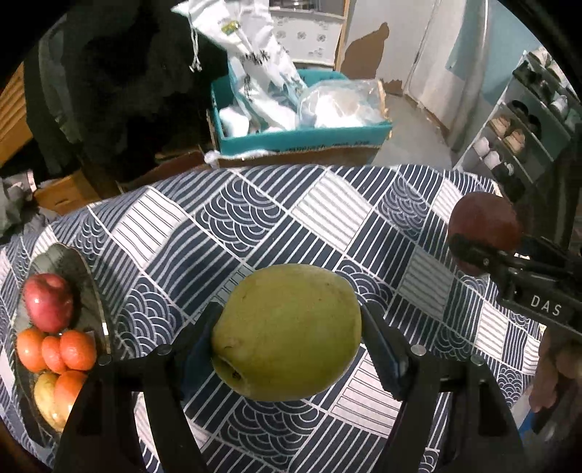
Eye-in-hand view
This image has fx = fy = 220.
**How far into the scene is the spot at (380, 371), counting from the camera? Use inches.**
Roughly 3.0 inches

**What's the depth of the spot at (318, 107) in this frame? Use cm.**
Roughly 37.8 centimetres

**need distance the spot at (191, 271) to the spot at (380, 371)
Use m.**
Roughly 0.172 metres

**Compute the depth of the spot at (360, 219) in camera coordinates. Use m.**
Roughly 0.253 metres

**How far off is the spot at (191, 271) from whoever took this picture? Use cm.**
Roughly 18.9 centimetres

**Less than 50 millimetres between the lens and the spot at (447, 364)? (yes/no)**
No

